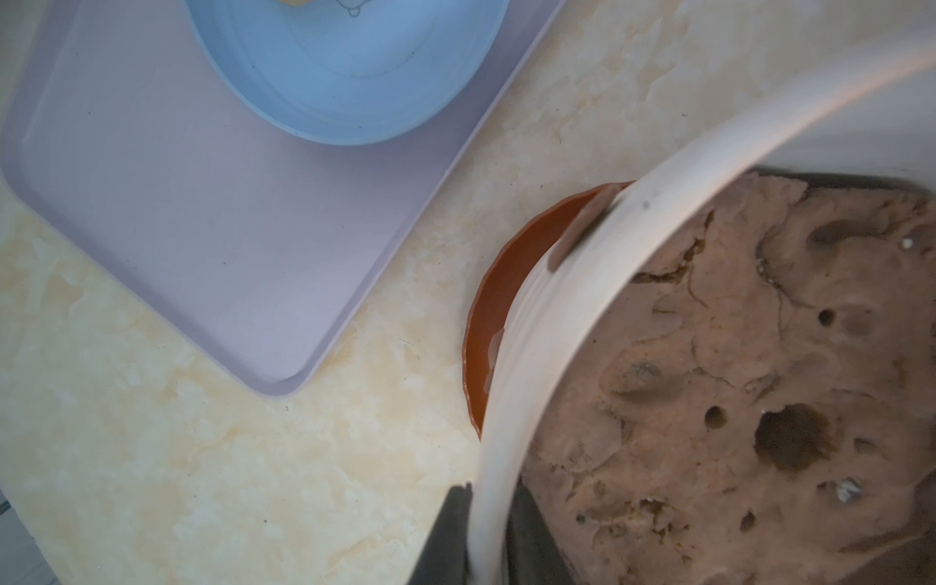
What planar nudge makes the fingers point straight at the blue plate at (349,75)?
left 7.8 centimeters and up 11.5 centimeters

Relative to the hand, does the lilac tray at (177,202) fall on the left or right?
left

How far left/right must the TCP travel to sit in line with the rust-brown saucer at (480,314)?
right 0.3 centimeters

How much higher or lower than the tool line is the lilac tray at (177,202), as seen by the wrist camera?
up 4.6 centimeters

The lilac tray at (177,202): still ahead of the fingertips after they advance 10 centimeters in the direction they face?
yes

